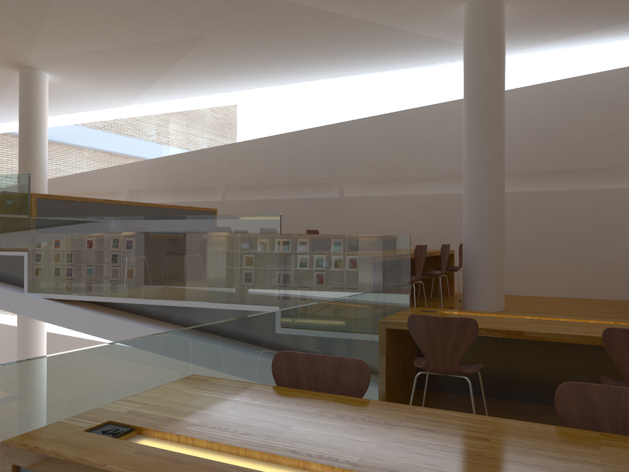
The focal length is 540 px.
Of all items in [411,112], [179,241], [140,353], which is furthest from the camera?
[411,112]

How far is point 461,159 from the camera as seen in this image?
7.58m

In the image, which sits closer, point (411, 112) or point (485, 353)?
point (485, 353)

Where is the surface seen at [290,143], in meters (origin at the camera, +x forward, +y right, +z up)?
(8.76, -0.39, 1.49)

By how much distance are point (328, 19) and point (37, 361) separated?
19.3ft

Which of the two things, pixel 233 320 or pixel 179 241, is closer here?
pixel 233 320

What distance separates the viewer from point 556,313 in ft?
18.1

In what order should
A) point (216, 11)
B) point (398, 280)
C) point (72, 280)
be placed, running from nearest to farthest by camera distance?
point (398, 280) → point (72, 280) → point (216, 11)

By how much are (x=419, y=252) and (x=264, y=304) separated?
1390 millimetres

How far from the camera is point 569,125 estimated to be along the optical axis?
6.98m

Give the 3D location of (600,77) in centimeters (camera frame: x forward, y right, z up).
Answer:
(684, 359, 199)

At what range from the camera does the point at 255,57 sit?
25.5ft

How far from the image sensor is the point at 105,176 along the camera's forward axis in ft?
34.6

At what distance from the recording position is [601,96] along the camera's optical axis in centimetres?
683

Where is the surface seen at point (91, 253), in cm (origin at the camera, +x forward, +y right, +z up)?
(526, -215, -17)

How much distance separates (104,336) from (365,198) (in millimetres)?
4377

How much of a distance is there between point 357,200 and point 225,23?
3.13m

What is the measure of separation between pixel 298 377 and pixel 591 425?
3.15 feet

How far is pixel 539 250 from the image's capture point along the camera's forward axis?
713 centimetres

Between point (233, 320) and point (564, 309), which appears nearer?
point (233, 320)

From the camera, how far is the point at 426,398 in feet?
12.5

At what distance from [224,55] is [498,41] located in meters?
3.84

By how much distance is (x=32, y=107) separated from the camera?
8752 millimetres
